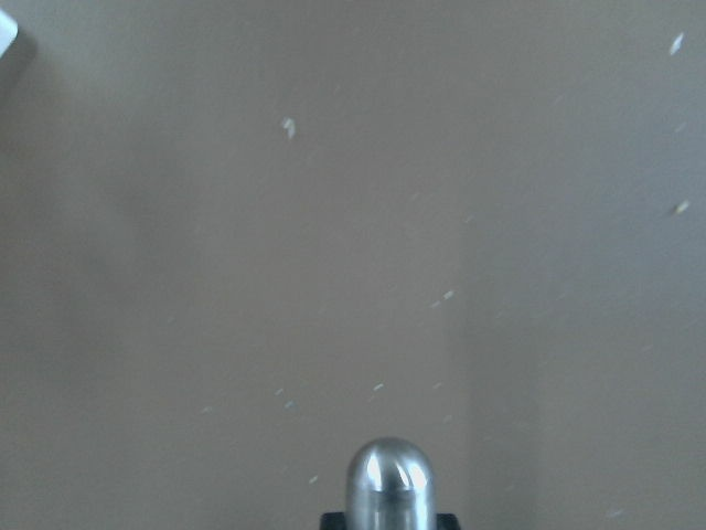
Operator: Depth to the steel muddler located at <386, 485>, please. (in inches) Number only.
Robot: 5.9
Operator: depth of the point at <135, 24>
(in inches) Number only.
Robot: 8.9
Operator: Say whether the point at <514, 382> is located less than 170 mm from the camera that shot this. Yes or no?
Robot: No
